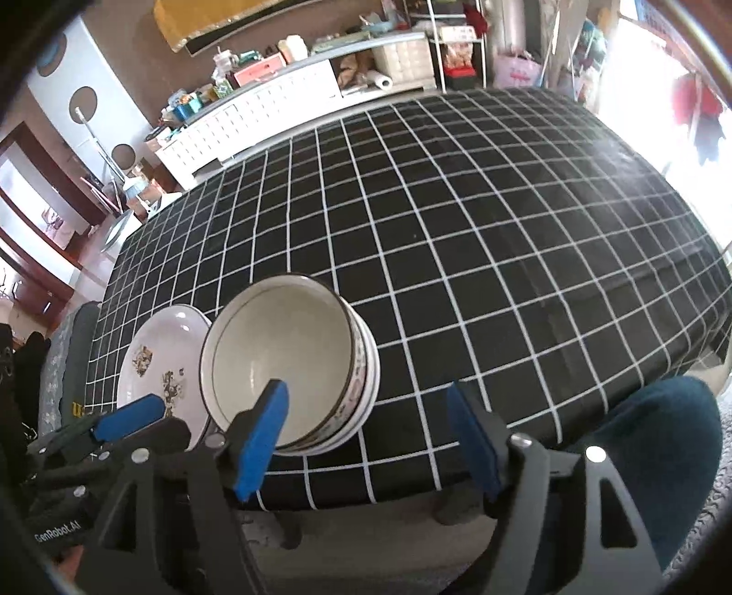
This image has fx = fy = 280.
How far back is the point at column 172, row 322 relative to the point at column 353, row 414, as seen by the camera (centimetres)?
11.4 cm
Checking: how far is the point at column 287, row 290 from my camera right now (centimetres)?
17.2 cm
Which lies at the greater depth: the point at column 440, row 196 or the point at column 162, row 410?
the point at column 440, row 196
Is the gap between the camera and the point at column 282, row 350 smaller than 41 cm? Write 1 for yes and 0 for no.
1
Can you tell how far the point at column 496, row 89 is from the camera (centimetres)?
40.4 cm
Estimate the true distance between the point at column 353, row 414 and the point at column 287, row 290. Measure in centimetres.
8.6 cm
